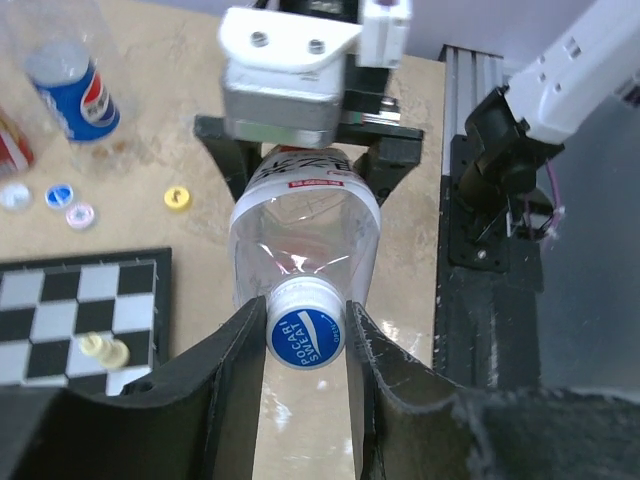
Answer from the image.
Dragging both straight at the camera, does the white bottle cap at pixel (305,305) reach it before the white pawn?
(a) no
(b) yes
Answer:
b
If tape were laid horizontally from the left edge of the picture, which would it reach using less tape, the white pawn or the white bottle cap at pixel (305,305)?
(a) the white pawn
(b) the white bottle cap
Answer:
a
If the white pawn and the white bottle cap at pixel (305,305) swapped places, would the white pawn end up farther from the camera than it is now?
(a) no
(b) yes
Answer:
a
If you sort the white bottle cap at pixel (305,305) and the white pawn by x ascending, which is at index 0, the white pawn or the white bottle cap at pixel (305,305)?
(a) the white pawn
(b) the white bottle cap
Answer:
a
